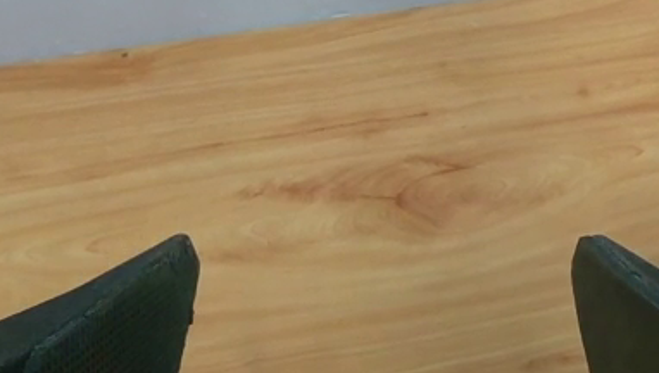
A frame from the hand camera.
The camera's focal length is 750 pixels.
Q: What's the depth of the point at (92, 216) in this frame? (in cm) Roughly is fine. Write numbers in words.
A: forty-two centimetres
Q: how about the point at (69, 54), is it farther than 20 centimetres from the camera
Write 1 for yes and 0 for no.
A: 1
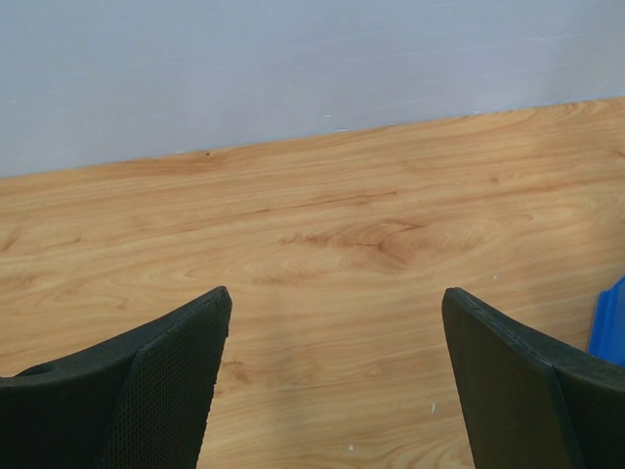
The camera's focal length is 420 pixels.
Q: What's the depth of the point at (17, 169) in this frame? (in cm) Roughly is fine. Write numbers in words.
A: forty-three centimetres
Q: how about the point at (389, 344), is it farther than 20 centimetres from the camera
Write 1 for yes and 0 for no.
A: 1
